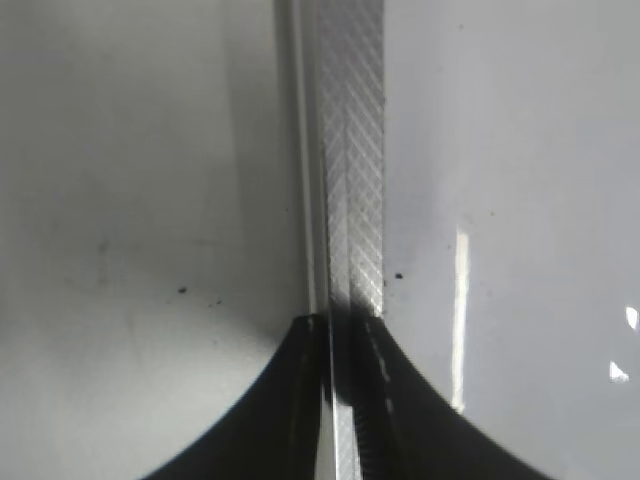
Input: Which one is deeper in the image, the spot at (378, 117) or the spot at (609, 131)? Return JSON.
Output: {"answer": "spot at (609, 131)"}
Input: Camera distance of the spot at (431, 147), in cm? Return JSON.
Output: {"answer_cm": 11.1}
Input: Please tell me the depth of the spot at (490, 52) as seen from the camera. Measure in cm. Return JSON.
Output: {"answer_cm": 10.8}
